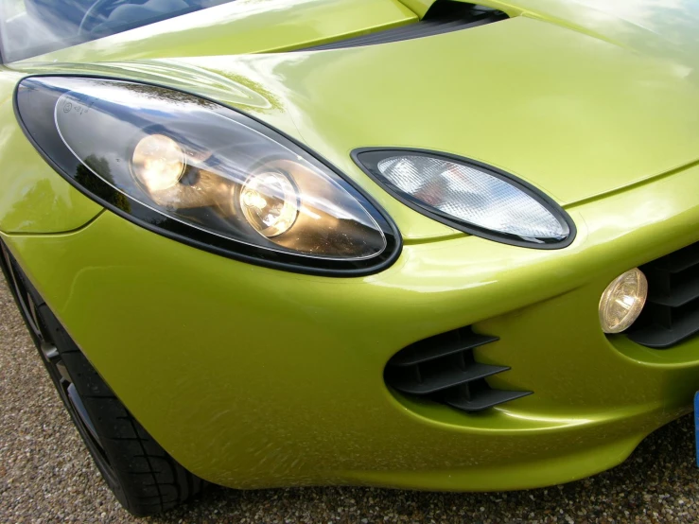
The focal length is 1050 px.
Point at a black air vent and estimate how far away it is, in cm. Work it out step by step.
Pixel: (448, 372)
Edges: (390, 360), (530, 393)
Span in pixels = sqrt((530 - 390)^2 + (393 - 360)^2) = 144 px
Actual span: about 17.6 cm
Distance from the camera = focal length * actual span / span in pixels = 1050 * 17.6 / 144 = 128.3 cm
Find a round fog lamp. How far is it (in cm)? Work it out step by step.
Pixel: (622, 301)
Edges: (605, 332), (639, 270)
Span in pixels = sqrt((639 - 605)^2 + (332 - 270)^2) = 71 px
Actual span: about 8.9 cm
Distance from the camera = focal length * actual span / span in pixels = 1050 * 8.9 / 71 = 131.6 cm
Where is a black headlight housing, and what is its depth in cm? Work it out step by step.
Pixel: (205, 175)
Edges: (15, 98), (398, 254)
Span in pixels = sqrt((398 - 15)^2 + (254 - 98)^2) = 414 px
Actual span: about 50.7 cm
Distance from the camera = focal length * actual span / span in pixels = 1050 * 50.7 / 414 = 128.6 cm
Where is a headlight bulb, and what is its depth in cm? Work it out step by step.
Pixel: (270, 202)
Edges: (260, 173), (279, 234)
Span in pixels = sqrt((279 - 260)^2 + (234 - 173)^2) = 64 px
Actual span: about 7.7 cm
Distance from the camera = focal length * actual span / span in pixels = 1050 * 7.7 / 64 = 126.3 cm
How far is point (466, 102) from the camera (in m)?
1.432
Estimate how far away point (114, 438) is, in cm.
148.8
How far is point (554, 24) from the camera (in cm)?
166.0
